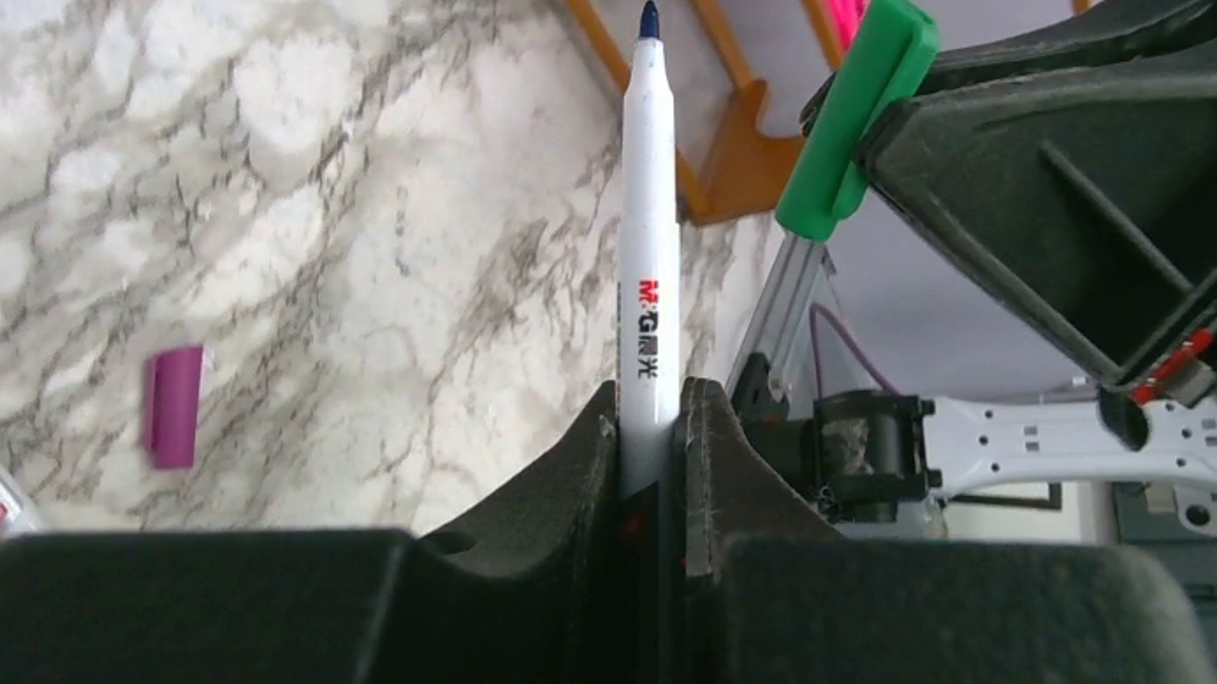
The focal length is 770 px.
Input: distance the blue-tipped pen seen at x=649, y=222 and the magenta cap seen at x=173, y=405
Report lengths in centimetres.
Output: 21.5 cm
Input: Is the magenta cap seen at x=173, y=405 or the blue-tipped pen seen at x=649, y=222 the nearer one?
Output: the blue-tipped pen
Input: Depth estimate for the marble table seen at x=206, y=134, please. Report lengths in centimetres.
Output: 28.1 cm
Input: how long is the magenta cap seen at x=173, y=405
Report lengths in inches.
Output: 1.6 in
